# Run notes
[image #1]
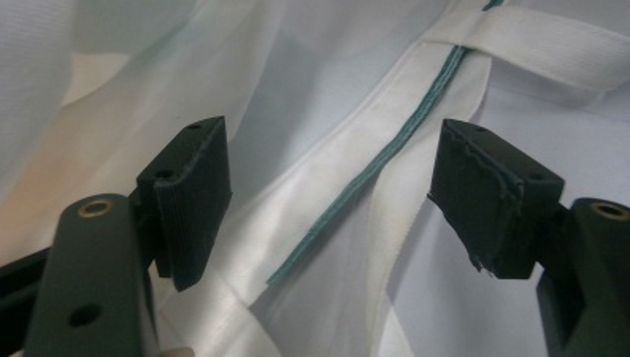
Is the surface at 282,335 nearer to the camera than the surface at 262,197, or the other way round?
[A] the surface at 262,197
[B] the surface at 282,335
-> B
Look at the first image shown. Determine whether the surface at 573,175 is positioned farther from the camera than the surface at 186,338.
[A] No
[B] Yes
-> B
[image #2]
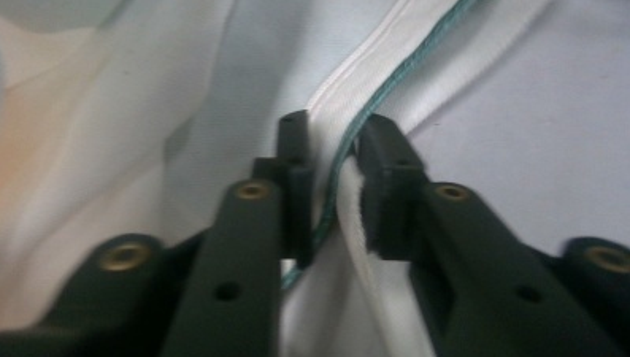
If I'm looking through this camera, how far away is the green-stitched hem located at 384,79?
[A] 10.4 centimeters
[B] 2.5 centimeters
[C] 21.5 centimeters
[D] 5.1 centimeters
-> A
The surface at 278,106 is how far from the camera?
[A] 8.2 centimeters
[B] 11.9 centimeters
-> B
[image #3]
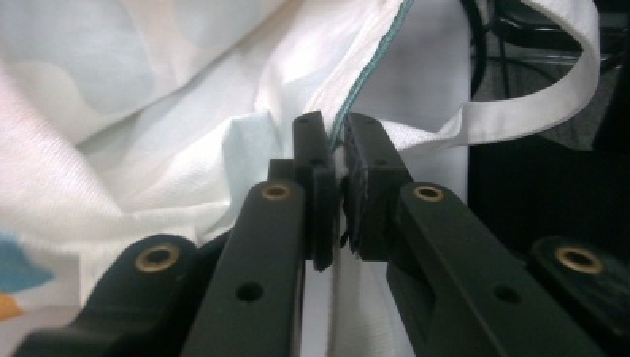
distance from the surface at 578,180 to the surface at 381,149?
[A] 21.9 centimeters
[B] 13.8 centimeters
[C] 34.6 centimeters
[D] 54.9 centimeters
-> C
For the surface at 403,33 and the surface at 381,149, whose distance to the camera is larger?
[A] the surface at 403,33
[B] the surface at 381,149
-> A
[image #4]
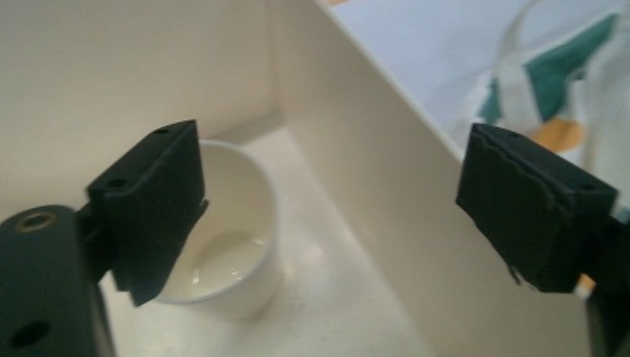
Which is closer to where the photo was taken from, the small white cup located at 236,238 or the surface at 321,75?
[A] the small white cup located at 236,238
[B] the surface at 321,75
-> B
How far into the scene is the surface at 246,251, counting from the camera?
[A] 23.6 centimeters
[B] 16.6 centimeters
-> A
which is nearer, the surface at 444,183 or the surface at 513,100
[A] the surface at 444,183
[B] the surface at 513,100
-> A
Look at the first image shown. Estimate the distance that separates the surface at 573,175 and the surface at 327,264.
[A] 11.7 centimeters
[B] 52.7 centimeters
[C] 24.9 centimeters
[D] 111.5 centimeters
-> A
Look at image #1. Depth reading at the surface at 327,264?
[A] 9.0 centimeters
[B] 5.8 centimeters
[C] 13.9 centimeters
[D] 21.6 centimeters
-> C
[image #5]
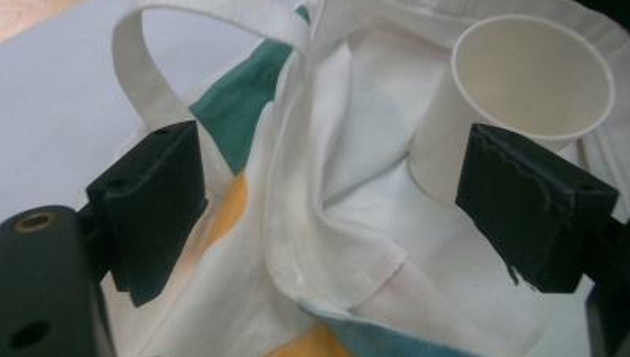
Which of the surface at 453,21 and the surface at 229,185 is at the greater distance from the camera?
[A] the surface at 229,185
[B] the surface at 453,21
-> B
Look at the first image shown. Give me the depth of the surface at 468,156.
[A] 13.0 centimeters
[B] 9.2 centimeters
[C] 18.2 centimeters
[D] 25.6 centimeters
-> B
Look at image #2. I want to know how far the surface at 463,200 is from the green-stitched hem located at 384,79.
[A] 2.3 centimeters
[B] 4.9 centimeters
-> B
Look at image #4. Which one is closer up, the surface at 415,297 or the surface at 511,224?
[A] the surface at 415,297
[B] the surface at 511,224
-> B
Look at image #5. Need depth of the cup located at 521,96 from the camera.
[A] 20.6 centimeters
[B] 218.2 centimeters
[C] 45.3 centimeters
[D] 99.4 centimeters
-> A
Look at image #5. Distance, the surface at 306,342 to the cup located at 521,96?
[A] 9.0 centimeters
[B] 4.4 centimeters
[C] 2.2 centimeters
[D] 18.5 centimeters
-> D
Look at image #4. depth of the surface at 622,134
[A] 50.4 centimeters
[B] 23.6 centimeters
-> B
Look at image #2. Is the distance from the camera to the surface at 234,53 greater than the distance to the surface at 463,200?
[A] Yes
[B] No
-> A
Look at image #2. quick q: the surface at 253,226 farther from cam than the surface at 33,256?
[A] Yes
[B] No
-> B
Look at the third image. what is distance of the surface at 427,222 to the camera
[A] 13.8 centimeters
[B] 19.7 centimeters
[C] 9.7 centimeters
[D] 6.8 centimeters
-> D
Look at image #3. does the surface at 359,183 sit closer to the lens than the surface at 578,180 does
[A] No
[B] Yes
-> B
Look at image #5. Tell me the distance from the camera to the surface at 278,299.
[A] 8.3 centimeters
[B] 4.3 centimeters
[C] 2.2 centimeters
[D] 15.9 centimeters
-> D
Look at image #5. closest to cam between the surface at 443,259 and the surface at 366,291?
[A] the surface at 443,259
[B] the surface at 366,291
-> B
